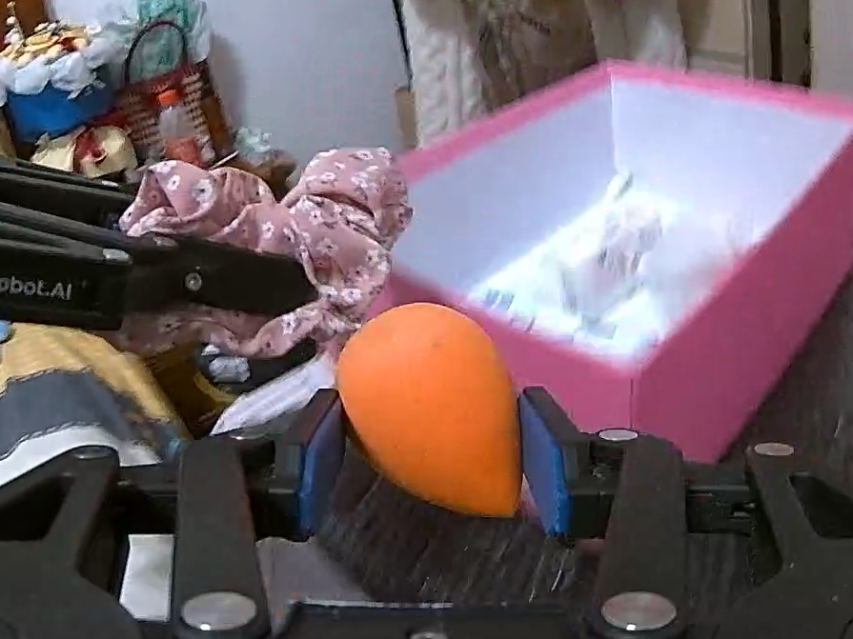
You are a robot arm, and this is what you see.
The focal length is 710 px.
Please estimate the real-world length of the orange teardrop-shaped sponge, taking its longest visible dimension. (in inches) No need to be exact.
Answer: In real life, the orange teardrop-shaped sponge is about 2 in long.
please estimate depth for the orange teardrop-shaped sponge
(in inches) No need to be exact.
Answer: The camera's distance to the orange teardrop-shaped sponge comes out to 5 in.
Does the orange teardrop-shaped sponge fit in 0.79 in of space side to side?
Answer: nope
